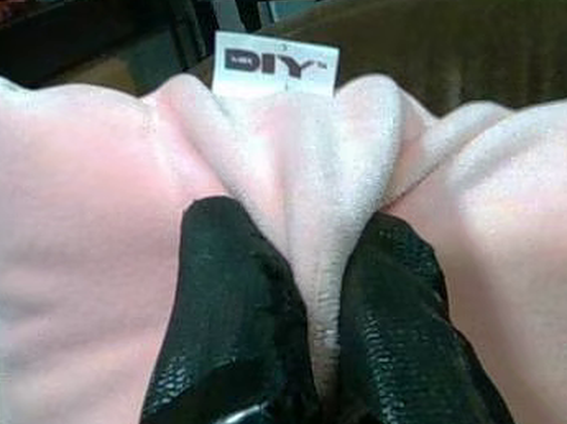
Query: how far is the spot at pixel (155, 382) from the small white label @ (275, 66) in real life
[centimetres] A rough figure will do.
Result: Roughly 8cm in a straight line.
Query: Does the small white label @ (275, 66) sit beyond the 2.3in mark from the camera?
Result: yep
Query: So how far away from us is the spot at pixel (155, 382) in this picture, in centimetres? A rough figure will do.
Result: The spot at pixel (155, 382) sits about 6cm away.
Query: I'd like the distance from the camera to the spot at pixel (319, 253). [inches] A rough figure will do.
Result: Its depth is about 3in.
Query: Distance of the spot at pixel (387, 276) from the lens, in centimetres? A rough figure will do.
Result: Roughly 7cm from the viewpoint.
